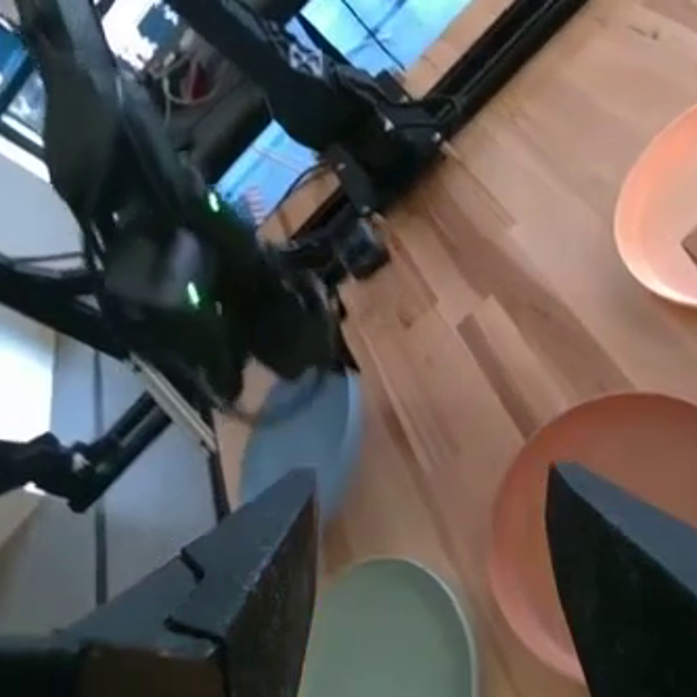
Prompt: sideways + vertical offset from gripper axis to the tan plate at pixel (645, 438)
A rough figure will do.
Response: Move 17 centimeters to the right and 14 centimeters down.

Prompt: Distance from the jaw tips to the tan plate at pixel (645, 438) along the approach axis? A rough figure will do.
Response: 31 centimeters or so.

